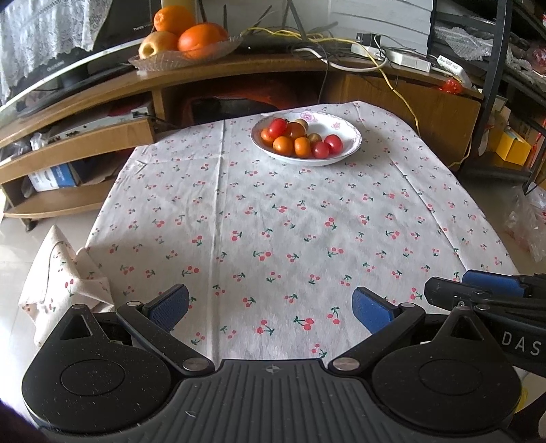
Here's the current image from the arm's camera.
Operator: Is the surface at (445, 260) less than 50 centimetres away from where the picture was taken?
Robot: Yes.
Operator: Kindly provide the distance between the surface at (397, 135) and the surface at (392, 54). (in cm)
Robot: 33 centimetres or so.
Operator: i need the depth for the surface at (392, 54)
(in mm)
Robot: Looks like 531 millimetres.
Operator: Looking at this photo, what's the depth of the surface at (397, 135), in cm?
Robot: 45 centimetres from the camera.
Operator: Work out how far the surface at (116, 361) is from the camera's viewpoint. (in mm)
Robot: The depth is 53 millimetres.
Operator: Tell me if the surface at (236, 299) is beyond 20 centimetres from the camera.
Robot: Yes.
